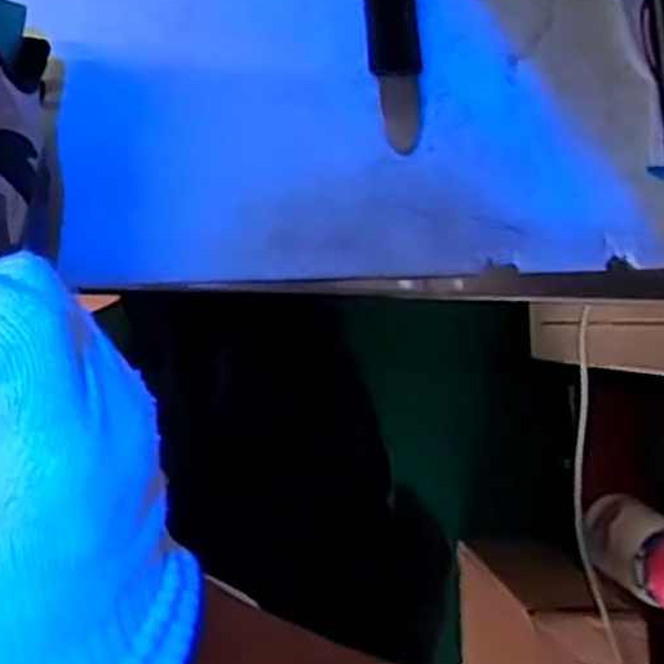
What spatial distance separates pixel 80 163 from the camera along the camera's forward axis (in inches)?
16.42

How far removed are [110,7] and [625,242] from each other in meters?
0.272

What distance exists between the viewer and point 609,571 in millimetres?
987

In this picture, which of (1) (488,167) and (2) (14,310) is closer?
(2) (14,310)

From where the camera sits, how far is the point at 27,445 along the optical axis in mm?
235

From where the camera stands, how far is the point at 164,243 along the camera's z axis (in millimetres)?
423

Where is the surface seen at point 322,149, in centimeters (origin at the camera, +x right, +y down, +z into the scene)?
(-0.5, -8.8, 42.9)

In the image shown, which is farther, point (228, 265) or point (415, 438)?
point (415, 438)

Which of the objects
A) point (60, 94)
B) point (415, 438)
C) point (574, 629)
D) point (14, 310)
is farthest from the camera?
point (415, 438)

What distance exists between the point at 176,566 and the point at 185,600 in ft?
0.037

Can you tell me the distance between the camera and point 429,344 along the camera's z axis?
1.156 m

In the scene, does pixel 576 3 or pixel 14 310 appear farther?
pixel 576 3

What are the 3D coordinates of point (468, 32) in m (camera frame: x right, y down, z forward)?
(0.067, -0.147, 0.434)

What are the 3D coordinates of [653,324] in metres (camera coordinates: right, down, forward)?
(0.251, -0.011, 0.758)

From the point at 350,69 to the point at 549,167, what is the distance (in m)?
0.106

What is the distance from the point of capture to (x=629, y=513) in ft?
3.286

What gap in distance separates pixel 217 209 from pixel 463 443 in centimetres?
77.5

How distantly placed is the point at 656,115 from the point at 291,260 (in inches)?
7.33

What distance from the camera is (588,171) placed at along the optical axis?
0.438 meters

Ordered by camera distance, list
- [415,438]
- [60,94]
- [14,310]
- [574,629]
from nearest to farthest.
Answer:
[14,310], [60,94], [574,629], [415,438]

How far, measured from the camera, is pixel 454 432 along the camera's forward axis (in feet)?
3.786

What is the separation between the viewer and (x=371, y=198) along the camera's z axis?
43.1 centimetres

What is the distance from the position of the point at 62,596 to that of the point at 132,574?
0.026 metres
